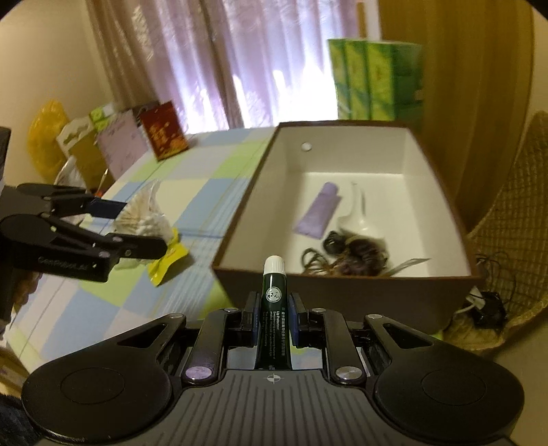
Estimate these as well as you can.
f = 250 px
In camera coordinates, point <91, 112> has a depth of 1179 mm.
The depth of point <404, 176> is 449 mm.
The straight-line distance between point <404, 176> and point <411, 287> is 339 mm.
